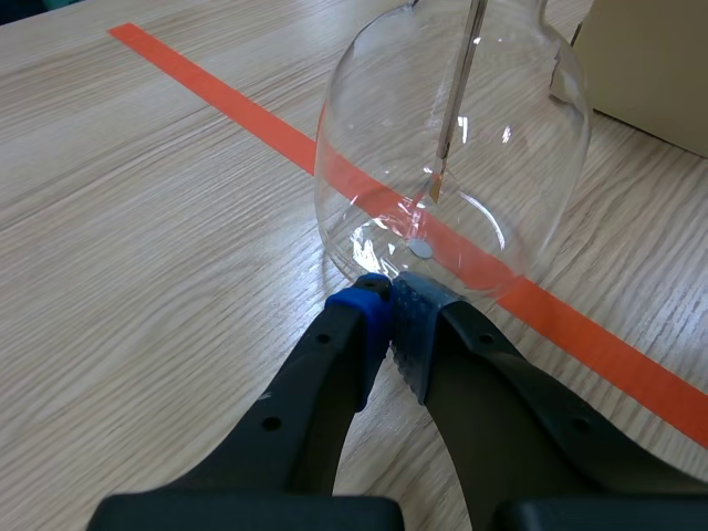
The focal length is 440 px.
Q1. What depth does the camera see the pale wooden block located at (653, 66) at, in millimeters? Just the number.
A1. 227

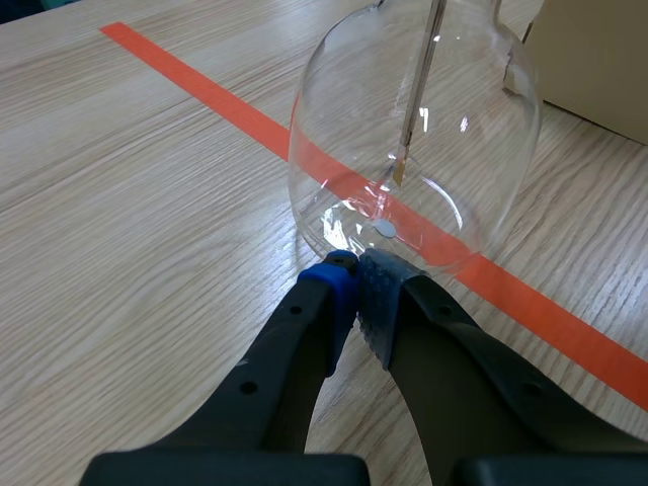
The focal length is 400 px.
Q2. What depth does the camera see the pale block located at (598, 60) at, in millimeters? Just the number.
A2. 227

